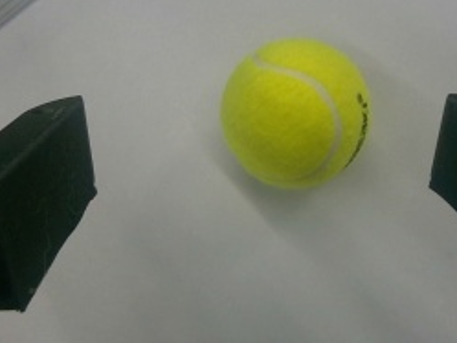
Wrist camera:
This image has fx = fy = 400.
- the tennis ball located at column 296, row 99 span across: 2.4 inches
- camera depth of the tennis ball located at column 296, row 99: 6.0 inches
